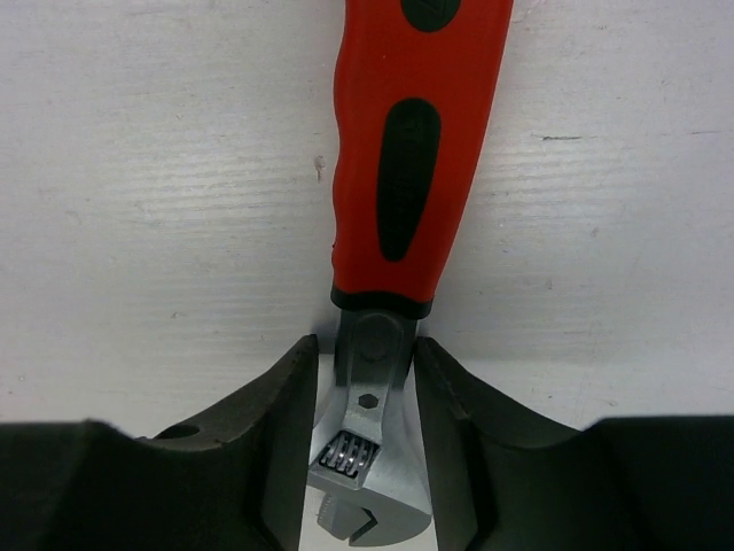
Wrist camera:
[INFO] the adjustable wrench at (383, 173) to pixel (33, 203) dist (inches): 4.0
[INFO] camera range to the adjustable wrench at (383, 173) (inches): 4.0
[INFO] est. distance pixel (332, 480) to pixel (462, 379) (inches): 3.1
